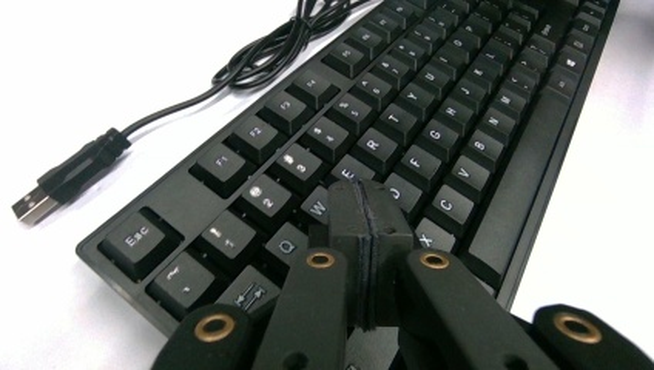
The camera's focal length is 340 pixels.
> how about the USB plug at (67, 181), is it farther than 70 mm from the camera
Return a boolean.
true
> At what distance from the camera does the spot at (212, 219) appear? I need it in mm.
116 mm
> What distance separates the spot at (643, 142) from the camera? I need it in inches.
7.6 in
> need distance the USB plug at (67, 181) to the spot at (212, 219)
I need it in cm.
6.2 cm
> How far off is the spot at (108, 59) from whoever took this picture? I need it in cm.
17.7 cm
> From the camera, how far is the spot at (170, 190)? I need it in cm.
12.0 cm
